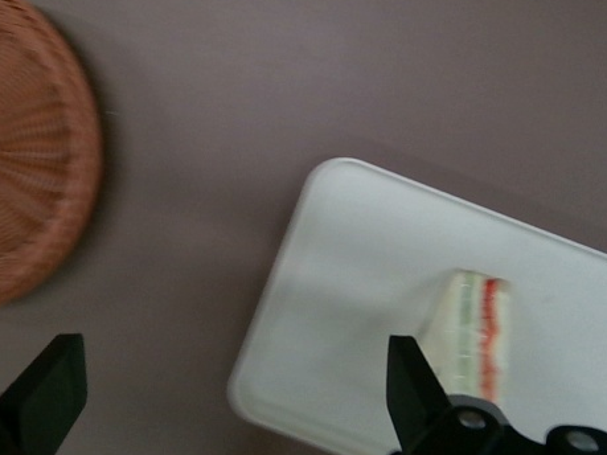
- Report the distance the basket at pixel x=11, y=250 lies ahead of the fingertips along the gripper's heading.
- About 30.1 centimetres.
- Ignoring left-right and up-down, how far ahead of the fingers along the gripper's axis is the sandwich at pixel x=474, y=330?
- 23.6 centimetres ahead.
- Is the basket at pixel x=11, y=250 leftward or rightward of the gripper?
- Should be left.
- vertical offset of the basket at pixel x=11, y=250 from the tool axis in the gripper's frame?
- For the arm to point straight at the basket at pixel x=11, y=250, its up/down shift in gripper coordinates is 6.5 centimetres down.
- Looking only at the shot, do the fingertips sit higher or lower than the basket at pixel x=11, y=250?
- In the shot, the fingertips appear lower than the basket at pixel x=11, y=250.
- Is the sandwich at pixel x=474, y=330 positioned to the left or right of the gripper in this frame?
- Hmm, right.
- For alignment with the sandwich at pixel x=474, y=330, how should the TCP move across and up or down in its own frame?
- It's 17.3 centimetres to the right and 11.3 centimetres down.
